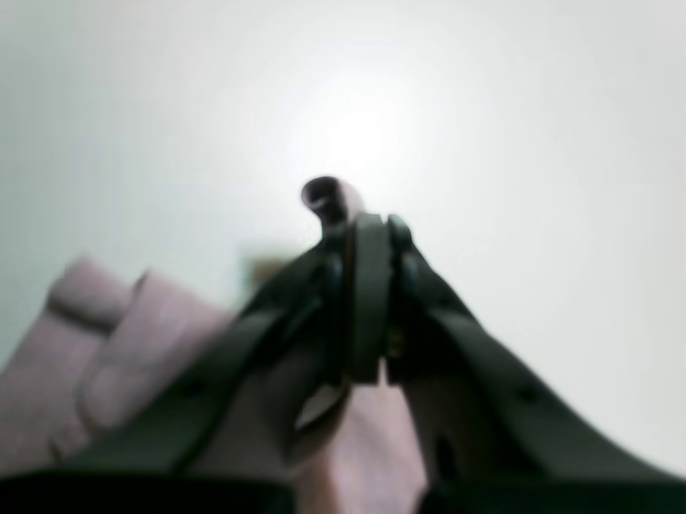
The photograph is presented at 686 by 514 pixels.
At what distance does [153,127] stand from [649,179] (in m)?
0.219

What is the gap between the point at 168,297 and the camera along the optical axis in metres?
0.136

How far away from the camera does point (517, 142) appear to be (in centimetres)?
17.4

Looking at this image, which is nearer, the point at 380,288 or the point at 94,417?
the point at 380,288

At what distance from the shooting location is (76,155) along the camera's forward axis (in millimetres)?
135

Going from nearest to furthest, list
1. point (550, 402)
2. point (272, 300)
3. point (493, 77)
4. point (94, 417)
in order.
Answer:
1. point (550, 402)
2. point (272, 300)
3. point (94, 417)
4. point (493, 77)

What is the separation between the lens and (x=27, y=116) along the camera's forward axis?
133 millimetres

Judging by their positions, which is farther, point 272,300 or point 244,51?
point 244,51

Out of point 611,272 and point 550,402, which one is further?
point 611,272

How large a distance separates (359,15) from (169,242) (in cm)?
11.6

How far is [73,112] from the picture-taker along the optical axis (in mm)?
136

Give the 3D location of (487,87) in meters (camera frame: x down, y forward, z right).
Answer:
(-0.073, 0.174, 0.062)

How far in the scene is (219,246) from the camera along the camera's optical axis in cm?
14.3

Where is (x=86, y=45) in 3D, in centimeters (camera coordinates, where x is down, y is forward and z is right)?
(-7.1, 13.9, -8.6)

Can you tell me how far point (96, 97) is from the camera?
13.8 cm

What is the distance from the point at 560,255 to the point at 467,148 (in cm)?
6.3

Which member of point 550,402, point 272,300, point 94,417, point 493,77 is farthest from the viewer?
point 493,77

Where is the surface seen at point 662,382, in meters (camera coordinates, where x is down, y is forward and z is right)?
(0.059, 0.181, 0.149)

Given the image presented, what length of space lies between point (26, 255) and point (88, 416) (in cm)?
5.4

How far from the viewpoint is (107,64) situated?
140mm

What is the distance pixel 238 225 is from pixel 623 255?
172 mm

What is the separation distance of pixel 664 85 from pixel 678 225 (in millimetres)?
71

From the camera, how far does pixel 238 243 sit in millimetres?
144
